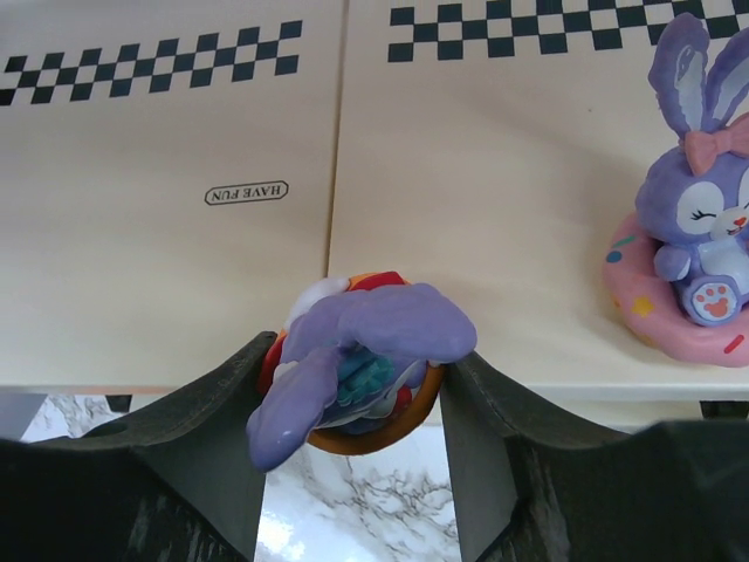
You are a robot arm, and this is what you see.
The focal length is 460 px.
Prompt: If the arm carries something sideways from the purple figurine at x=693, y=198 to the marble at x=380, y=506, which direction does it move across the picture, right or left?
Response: left

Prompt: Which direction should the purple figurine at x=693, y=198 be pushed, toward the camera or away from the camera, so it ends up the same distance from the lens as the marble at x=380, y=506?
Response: away from the camera

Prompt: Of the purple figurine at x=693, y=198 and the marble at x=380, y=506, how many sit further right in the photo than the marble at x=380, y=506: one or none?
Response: one

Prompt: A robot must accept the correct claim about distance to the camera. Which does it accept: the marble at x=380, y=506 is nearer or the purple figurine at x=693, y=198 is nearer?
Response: the purple figurine is nearer

